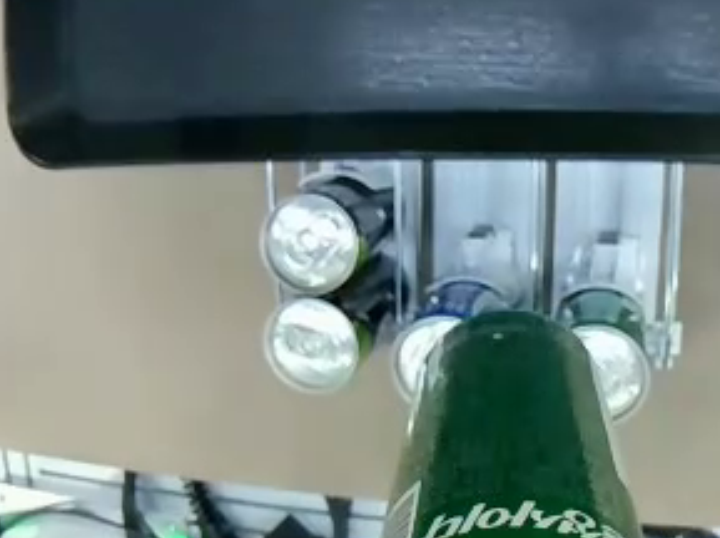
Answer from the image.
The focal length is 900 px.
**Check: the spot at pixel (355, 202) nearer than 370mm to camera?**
no

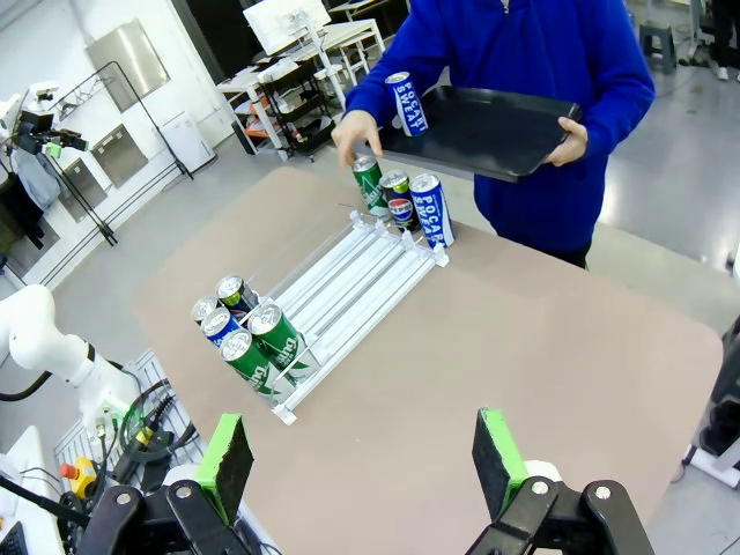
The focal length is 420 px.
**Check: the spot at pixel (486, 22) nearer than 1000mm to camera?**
yes

